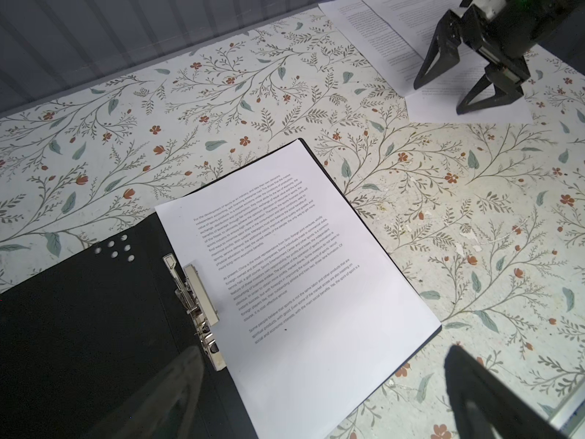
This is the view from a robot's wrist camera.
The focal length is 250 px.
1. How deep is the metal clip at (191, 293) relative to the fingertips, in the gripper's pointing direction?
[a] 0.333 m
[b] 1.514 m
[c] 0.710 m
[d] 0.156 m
[d]
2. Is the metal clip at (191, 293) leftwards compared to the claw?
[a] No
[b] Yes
[b]
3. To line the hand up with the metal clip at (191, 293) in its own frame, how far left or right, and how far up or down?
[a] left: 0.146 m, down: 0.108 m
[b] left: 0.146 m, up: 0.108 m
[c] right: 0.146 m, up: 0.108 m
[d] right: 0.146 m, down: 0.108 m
[a]
